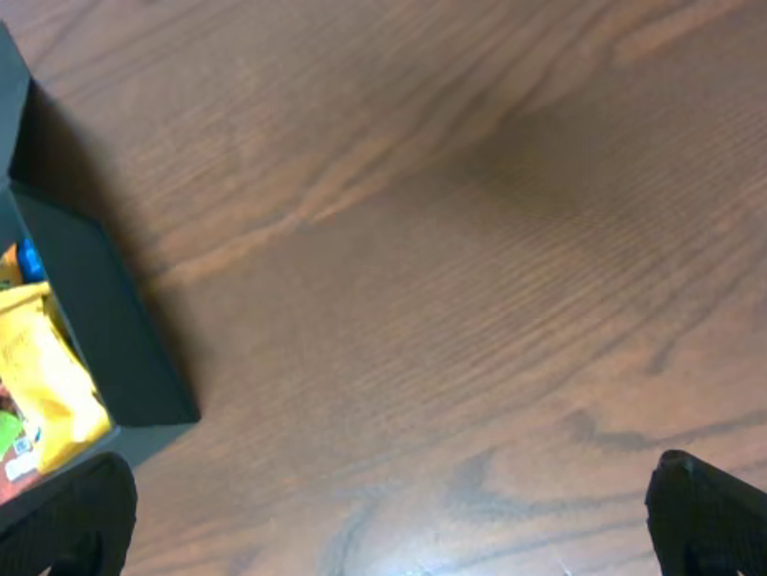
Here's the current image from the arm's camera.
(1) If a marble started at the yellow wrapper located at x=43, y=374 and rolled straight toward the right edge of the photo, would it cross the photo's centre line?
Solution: yes
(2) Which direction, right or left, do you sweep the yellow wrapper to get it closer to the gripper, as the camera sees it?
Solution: right
